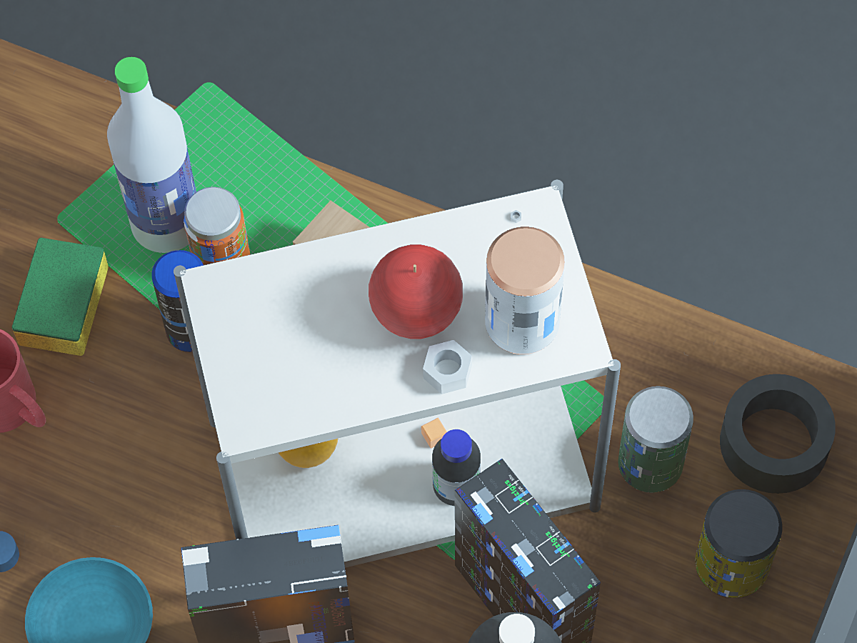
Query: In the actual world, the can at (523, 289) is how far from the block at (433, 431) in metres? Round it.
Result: 0.4
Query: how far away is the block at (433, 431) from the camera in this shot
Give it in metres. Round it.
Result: 2.4
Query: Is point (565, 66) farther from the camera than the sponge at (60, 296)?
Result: yes
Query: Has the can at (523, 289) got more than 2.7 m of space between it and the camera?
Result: no
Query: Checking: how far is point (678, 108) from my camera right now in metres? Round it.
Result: 3.3
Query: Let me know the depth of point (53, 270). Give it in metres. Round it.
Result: 2.4
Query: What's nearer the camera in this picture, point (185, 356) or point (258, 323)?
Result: point (258, 323)
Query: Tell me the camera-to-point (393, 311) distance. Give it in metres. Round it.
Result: 2.0
